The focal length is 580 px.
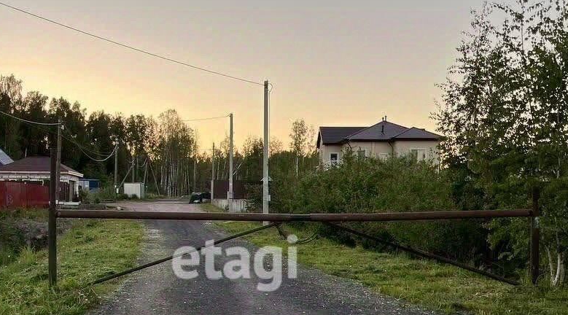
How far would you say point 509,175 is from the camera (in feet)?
27.7

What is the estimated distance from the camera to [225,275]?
9647 millimetres

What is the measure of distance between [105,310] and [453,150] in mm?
11197

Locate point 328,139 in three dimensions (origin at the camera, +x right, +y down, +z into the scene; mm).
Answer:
(4605, -1852, 61983)

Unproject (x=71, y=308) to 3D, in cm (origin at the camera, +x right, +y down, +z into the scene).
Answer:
(-243, 172, 644)

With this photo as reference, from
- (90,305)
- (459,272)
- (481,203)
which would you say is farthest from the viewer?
(481,203)

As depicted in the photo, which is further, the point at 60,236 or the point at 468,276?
the point at 60,236

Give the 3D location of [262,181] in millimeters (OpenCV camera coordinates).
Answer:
(-1269, 1359, 33143)

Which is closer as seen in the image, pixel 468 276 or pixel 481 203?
pixel 468 276

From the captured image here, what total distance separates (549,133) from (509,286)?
220 centimetres

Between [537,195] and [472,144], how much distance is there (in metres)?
2.52

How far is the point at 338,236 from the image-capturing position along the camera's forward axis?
1860cm

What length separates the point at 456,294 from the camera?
314 inches

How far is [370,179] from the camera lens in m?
19.8

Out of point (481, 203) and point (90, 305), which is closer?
point (90, 305)

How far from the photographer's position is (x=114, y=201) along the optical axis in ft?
195

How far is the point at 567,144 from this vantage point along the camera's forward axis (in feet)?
27.4

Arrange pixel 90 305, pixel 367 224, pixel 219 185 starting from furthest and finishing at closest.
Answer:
pixel 219 185 > pixel 367 224 > pixel 90 305

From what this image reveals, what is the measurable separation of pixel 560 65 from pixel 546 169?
4.75 feet

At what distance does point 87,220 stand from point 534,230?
24.6 meters

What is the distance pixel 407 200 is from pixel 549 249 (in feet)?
23.0

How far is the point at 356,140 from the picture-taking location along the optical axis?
55.3 metres

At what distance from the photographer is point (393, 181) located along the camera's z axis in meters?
18.1
